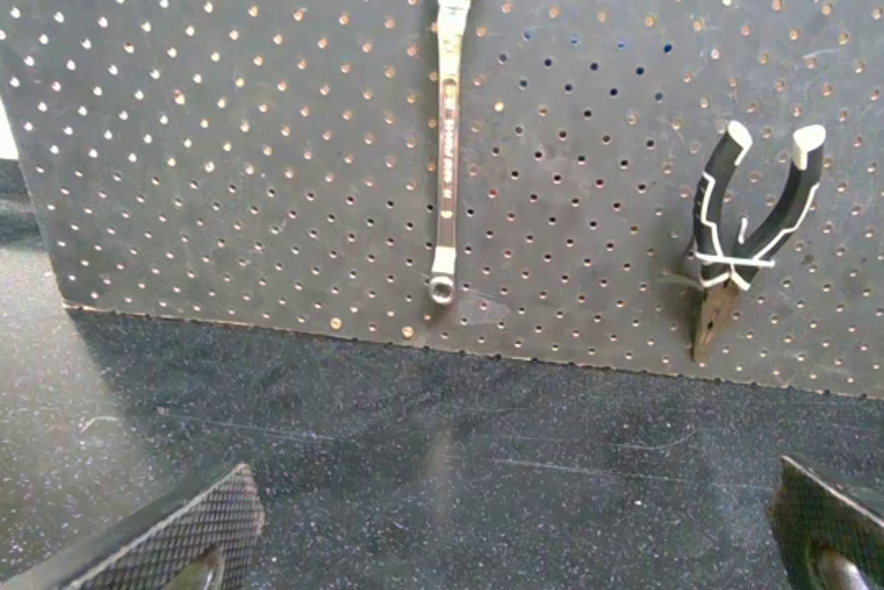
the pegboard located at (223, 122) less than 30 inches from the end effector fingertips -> yep
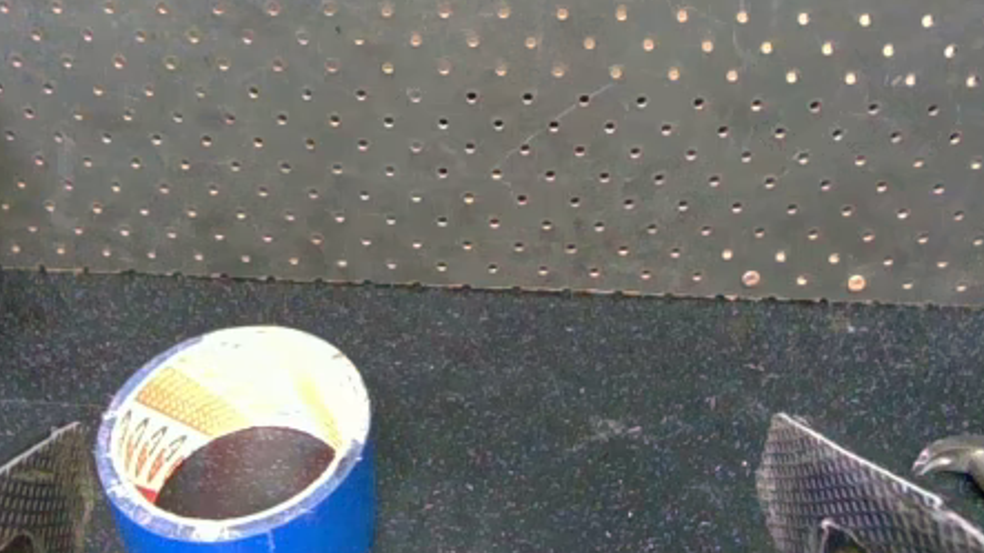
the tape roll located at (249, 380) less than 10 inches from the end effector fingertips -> yep
